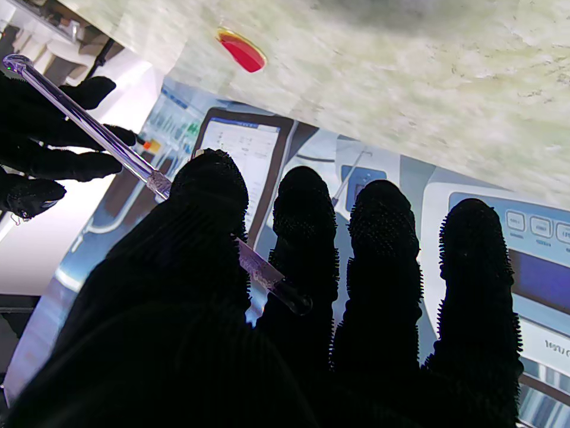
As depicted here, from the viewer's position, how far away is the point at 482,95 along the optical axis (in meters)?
0.30

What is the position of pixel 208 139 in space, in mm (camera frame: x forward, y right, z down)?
(1057, -249, -242)

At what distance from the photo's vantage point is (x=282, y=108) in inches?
28.00

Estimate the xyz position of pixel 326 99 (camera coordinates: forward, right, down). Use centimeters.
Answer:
(52.1, 6.7, -18.4)

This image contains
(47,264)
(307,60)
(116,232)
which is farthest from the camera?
(47,264)

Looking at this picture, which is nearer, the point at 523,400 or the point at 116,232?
the point at 523,400

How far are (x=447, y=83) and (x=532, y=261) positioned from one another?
34.1 cm

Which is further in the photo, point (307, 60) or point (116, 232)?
point (116, 232)

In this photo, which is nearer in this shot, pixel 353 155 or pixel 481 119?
pixel 481 119

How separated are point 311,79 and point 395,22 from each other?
0.722 feet

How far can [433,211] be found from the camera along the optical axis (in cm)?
58.5

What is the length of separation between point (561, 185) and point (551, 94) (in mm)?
207

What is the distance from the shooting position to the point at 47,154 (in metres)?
0.24

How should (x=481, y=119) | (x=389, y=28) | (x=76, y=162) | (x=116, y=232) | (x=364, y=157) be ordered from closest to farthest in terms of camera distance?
(x=76, y=162) → (x=389, y=28) → (x=481, y=119) → (x=364, y=157) → (x=116, y=232)

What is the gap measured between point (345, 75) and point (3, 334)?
431.7 cm

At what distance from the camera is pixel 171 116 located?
1.19 m

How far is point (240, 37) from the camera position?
1.452ft

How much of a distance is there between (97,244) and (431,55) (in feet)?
3.98

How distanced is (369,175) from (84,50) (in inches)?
61.55

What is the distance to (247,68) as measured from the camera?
20.73 inches

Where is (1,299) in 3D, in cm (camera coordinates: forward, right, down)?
(341.9, -297.0, 89.3)

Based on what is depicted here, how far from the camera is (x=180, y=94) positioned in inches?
46.36

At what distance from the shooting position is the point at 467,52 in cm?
25.3
